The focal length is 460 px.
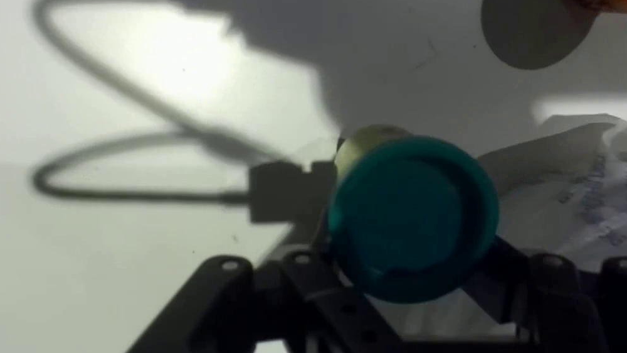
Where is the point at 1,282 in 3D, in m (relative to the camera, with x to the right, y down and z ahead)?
(-0.146, 0.049, 0.214)

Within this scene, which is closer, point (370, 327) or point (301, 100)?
point (370, 327)

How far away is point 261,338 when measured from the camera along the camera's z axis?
0.118 metres

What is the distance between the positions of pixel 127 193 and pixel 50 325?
3.06 inches

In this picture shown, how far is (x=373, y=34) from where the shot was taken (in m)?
0.199

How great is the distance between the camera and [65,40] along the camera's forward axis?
188 mm

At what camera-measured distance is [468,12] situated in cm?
20.0

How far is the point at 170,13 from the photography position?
189mm

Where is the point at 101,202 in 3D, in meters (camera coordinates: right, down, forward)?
(-0.097, 0.012, 0.209)

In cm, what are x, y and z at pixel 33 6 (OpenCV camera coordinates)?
(-11.2, -6.8, 18.3)

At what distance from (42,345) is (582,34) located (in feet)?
0.962

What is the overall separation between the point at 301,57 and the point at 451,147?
0.090 meters

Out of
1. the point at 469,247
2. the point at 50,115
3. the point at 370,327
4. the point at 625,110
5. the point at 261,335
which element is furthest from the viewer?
the point at 625,110

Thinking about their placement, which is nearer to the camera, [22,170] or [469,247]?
[469,247]

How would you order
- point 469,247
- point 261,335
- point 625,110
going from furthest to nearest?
point 625,110, point 469,247, point 261,335

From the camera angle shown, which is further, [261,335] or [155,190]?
[155,190]

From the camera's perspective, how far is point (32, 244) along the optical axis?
8.30 inches

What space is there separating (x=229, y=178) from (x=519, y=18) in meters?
0.148

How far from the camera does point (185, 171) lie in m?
0.208

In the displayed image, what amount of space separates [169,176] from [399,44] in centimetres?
11.8

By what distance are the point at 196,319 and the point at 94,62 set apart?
0.139 meters

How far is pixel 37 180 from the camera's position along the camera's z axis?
7.99 inches

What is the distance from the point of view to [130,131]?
0.201 m
